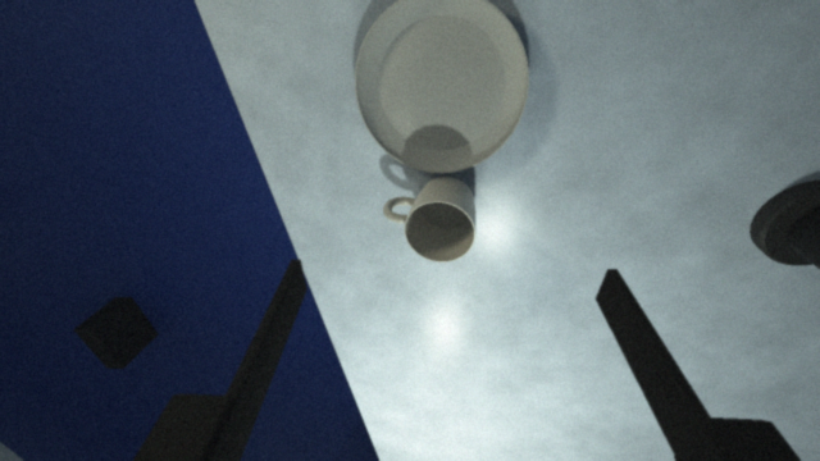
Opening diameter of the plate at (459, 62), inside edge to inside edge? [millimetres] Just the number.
167
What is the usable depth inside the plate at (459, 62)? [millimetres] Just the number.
15
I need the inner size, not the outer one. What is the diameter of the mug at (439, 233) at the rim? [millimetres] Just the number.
72
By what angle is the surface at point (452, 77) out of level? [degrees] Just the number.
0
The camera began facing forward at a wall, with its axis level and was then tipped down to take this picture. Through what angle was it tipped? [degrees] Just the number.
57
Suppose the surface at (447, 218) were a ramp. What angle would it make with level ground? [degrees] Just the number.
0
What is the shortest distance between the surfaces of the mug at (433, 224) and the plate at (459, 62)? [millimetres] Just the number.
10
